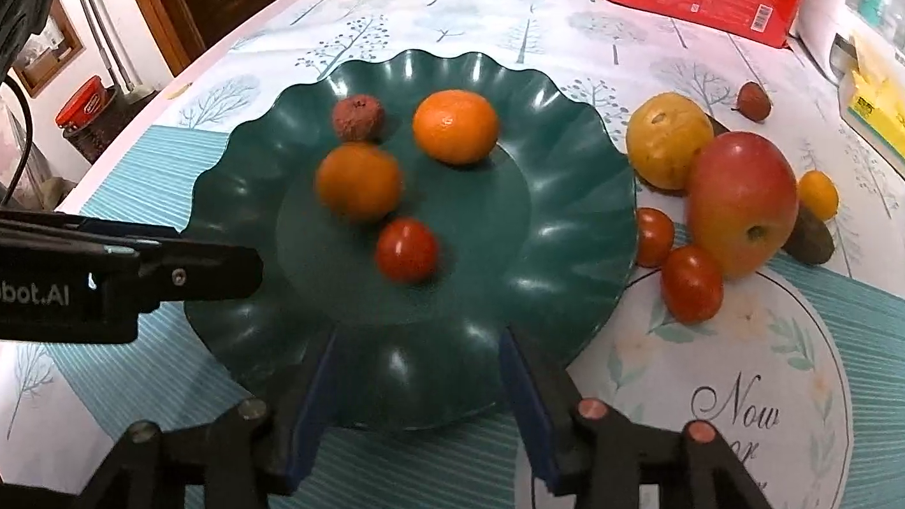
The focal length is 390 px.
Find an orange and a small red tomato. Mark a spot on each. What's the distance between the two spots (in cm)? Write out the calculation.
Orange: pixel (456, 125), depth ≈ 18.9 cm
Small red tomato: pixel (689, 278), depth ≈ 13.8 cm
Gap across the image ≈ 12.2 cm
Depth gap = 18.9 - 13.8 = 5.1 cm
Distance = sqrt(gap across the image^2 + depth gap^2) = sqrt(12.2^2 + 5.1^2) = 13.2 cm
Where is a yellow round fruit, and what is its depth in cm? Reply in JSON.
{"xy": [668, 131], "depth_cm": 16.6}
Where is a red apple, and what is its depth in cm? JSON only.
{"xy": [742, 186], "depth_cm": 12.4}
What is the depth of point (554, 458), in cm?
6.6
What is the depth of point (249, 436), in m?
0.067
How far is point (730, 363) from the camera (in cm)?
13.3
